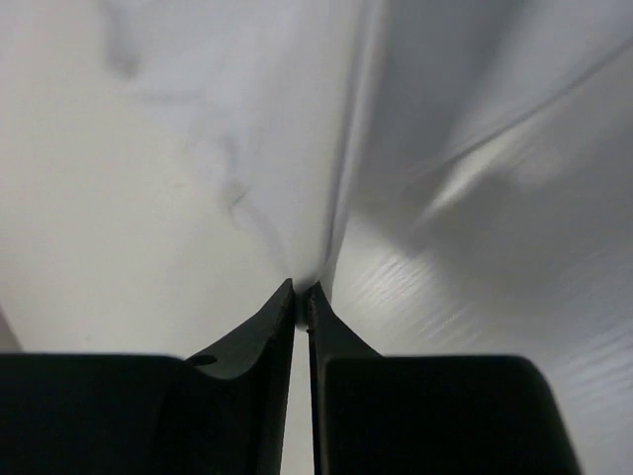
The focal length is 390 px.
Say how far the fabric at (297, 148) is from the surface at (365, 261).
Answer: 6.7cm
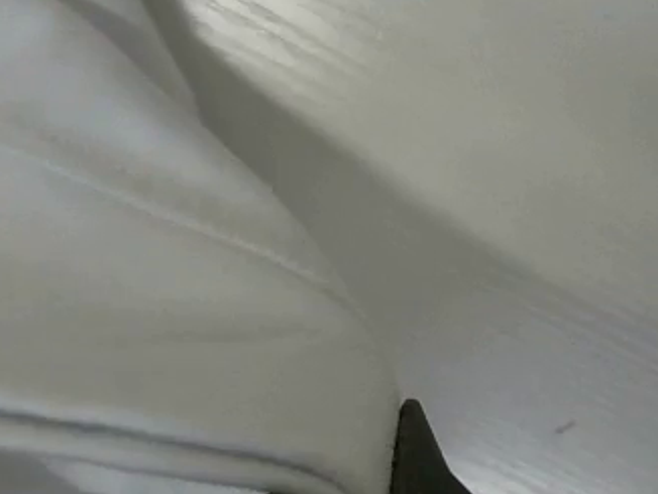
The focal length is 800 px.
Say how far the surface at (253, 15) is from the surface at (59, 67).
Answer: 5.3cm
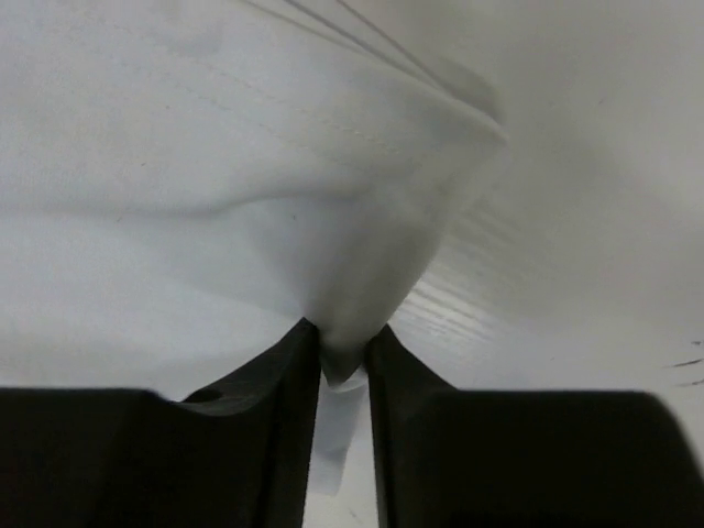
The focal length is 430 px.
Say how far the surface at (240, 333) is from the clothing at (220, 165).
Answer: 6.2cm
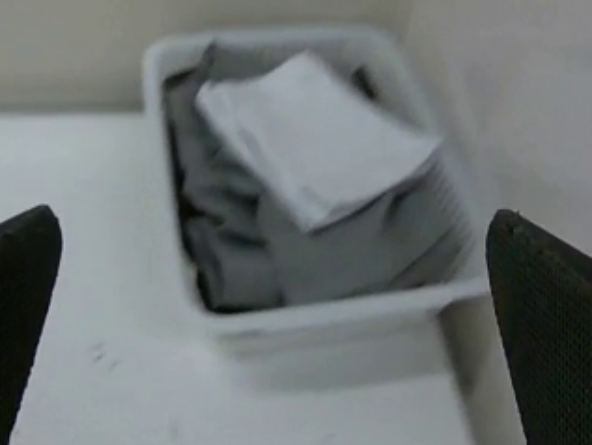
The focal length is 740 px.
Say how far the surface at (25, 38) is from the surface at (525, 339).
Answer: 72.5cm
